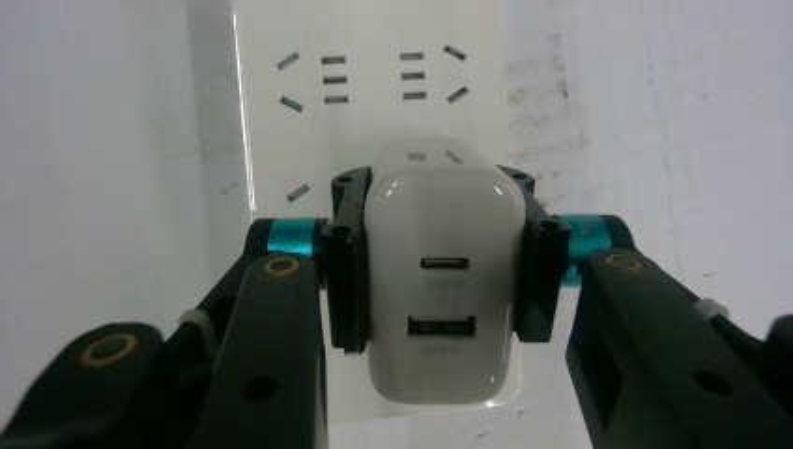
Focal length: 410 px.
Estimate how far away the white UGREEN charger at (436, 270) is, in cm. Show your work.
Actual size ≈ 3.1 cm
Edge pixels: (371, 270), (517, 270)
Apparent size = 517 - 371 = 146 px
Depth = focal length · actual size / apparent size = 410 · 3.1 / 146 = 8.7 cm
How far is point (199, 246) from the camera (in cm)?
15.7
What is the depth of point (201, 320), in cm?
7.0
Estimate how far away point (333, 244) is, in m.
0.080
